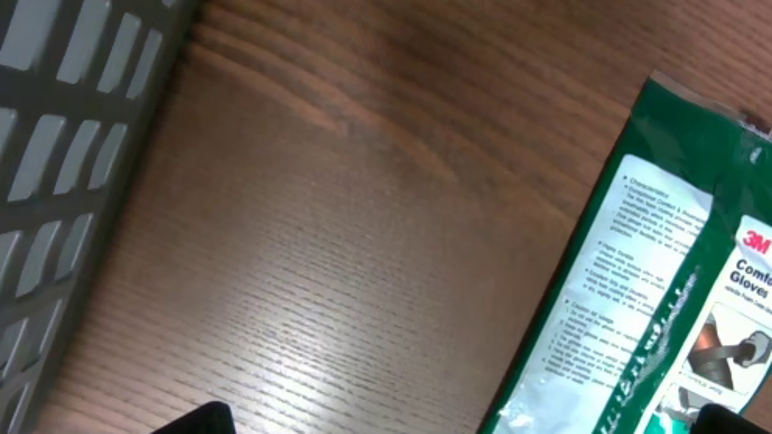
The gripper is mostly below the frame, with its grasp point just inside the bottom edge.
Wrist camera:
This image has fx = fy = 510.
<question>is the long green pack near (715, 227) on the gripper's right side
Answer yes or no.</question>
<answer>yes</answer>
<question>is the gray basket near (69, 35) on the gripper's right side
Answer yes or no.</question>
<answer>no</answer>
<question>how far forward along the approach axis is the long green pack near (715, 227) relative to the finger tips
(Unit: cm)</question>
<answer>around 16.2 cm</answer>
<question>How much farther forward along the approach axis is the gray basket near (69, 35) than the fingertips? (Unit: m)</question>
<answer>around 0.076 m</answer>
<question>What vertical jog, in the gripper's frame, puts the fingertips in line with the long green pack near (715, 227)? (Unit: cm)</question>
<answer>2.7 cm down</answer>
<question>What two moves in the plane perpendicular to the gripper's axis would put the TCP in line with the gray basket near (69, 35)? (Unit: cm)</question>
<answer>10.4 cm left and 6.6 cm up</answer>
